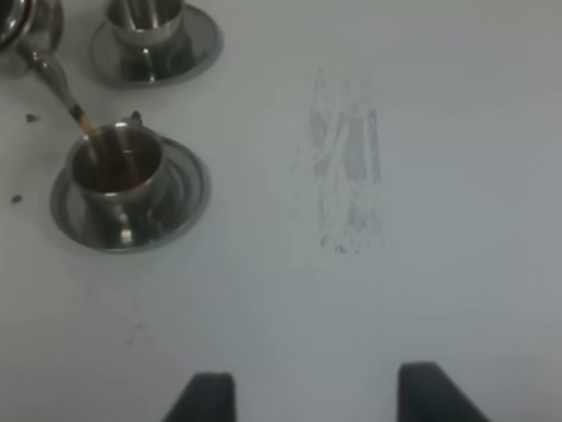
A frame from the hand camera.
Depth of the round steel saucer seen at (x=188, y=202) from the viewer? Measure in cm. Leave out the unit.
46.3
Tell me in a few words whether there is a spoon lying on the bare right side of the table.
No, that side is empty.
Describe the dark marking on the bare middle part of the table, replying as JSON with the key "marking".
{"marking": "patchy grey streaks and smudges"}
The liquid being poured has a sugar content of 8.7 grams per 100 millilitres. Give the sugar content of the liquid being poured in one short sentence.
The liquid has 8.7 grams of sugar per 100 millilitres.
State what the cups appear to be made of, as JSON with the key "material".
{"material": "metal"}
